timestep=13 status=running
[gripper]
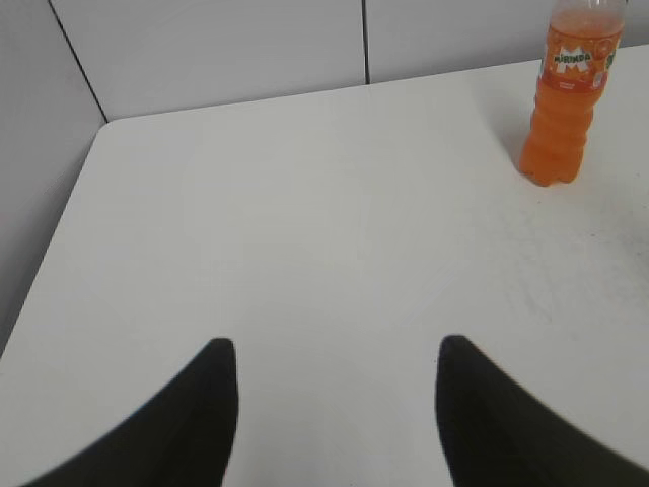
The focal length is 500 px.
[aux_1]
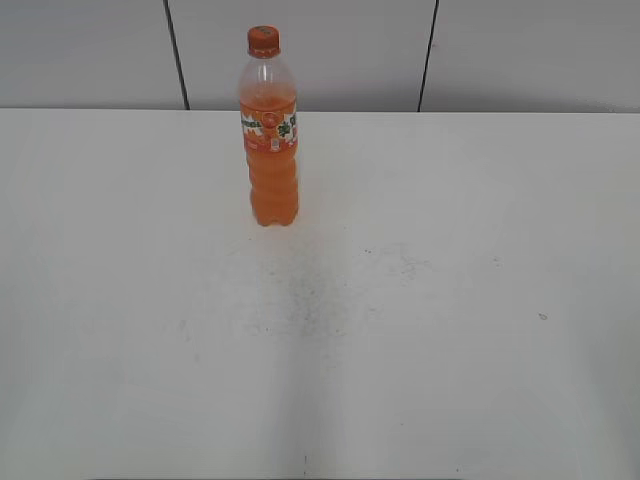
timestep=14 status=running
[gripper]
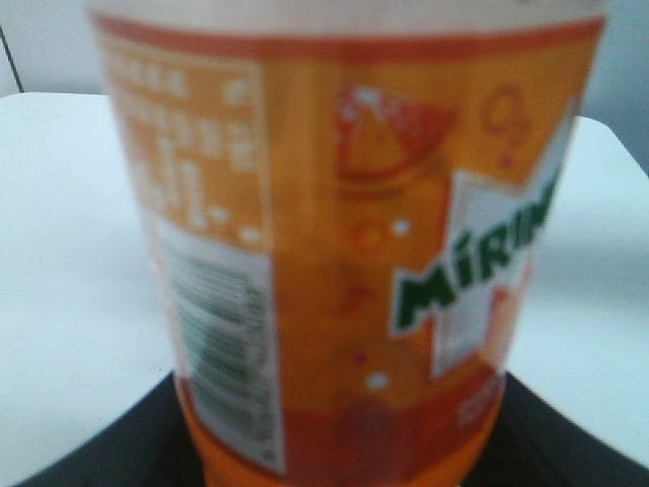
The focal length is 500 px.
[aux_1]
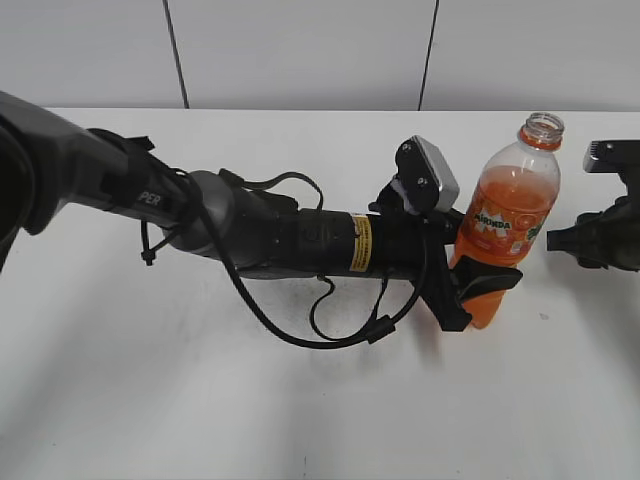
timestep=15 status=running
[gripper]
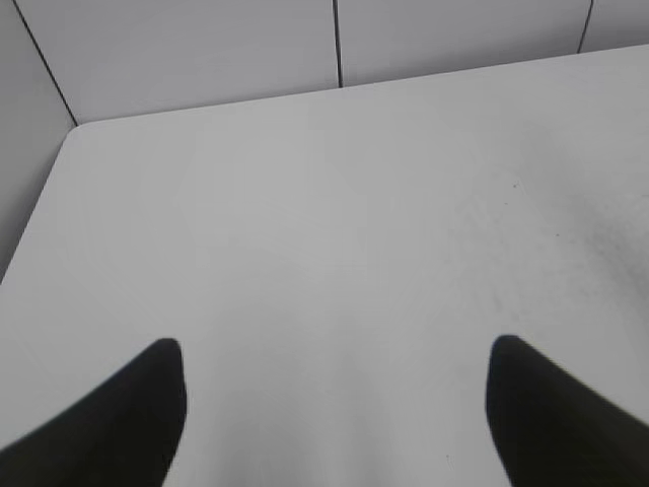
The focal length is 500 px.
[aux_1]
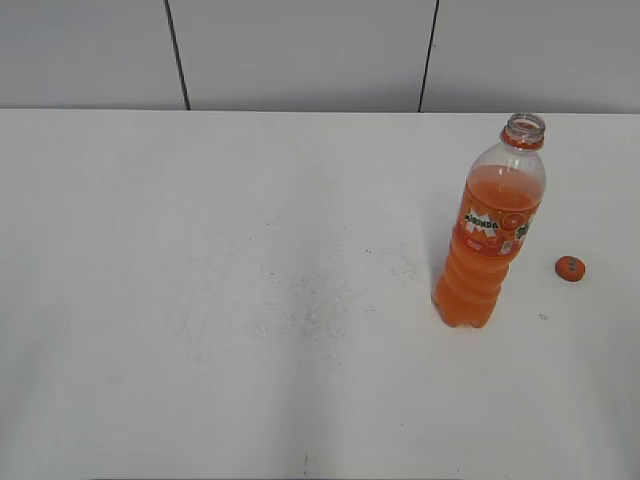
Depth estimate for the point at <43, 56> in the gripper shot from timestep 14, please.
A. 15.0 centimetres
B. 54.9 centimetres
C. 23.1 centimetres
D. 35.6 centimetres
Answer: B. 54.9 centimetres
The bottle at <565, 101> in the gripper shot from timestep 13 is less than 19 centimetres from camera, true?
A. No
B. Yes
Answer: A. No
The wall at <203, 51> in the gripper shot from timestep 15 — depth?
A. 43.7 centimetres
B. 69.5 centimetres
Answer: B. 69.5 centimetres
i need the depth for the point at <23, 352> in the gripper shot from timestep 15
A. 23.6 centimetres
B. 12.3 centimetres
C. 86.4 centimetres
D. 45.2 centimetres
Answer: D. 45.2 centimetres
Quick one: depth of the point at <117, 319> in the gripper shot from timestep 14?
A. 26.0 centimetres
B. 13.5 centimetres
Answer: A. 26.0 centimetres
